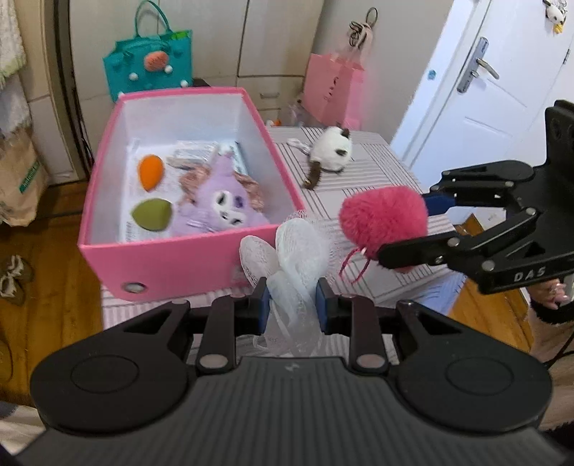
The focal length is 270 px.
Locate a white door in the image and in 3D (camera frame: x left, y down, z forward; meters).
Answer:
(484, 90), at (-0.711, -0.483, 0.697)

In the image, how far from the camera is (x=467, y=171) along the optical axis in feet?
0.62

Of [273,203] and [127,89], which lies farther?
[127,89]

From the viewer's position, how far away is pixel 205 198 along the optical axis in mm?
290

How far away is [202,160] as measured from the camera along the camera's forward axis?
36.5 cm

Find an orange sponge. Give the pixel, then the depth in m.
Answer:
(151,171), 0.343 m

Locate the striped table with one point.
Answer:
(377, 172)

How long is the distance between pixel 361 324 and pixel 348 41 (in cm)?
104.5

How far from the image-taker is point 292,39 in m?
1.01

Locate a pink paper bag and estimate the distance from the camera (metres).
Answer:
(334, 90), 0.914 metres

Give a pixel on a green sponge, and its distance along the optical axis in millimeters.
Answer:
[151, 214], 295 millimeters

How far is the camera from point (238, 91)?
395 mm

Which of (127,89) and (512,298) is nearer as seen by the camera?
(127,89)

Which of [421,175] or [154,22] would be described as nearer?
[154,22]

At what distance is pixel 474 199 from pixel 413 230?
70 millimetres

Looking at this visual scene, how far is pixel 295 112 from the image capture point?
1215 mm

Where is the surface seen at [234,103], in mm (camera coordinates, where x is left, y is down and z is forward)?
(92, -197, 408)

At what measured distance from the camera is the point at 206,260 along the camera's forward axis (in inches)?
9.09

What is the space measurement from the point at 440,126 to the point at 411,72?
0.788 ft

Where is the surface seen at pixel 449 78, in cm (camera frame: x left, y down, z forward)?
(-49.8, -44.9, 64.1)

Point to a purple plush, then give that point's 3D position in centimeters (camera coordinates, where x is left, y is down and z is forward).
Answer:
[222,204], at (7.5, -1.9, 29.4)

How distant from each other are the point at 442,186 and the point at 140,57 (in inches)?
35.15

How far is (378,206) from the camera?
16.9cm
